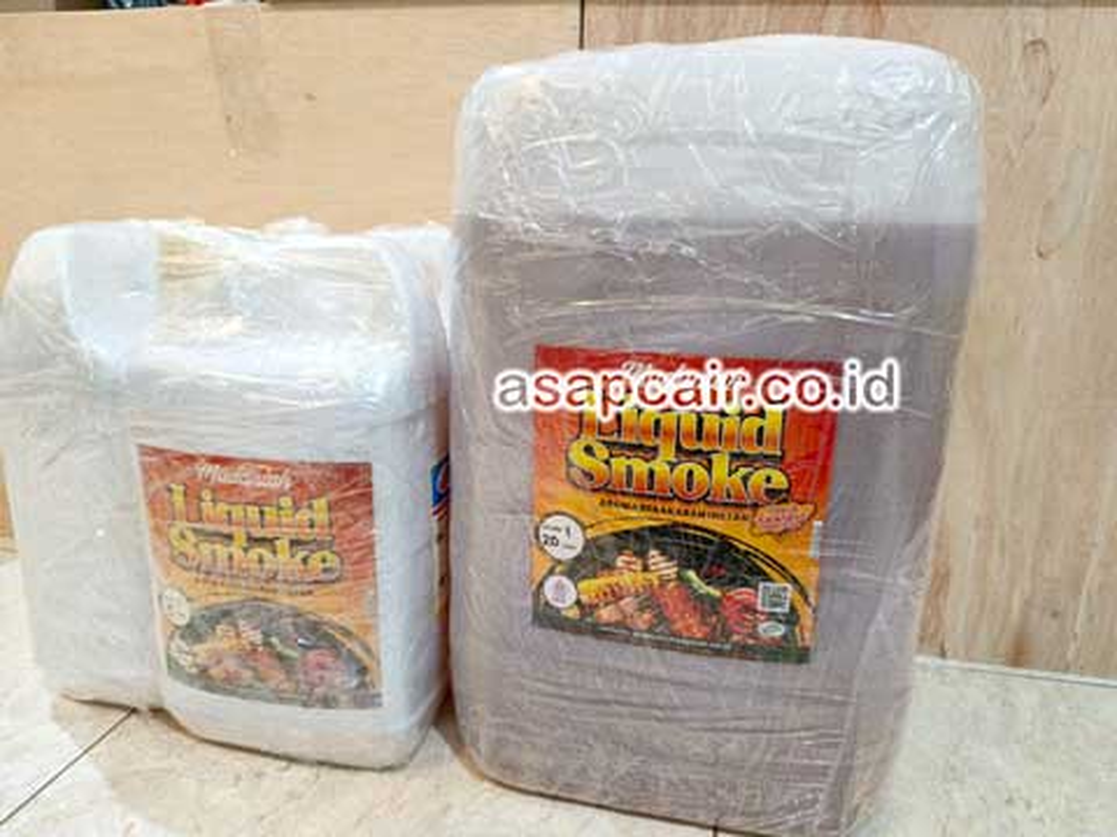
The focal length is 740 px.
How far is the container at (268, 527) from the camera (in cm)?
49.6
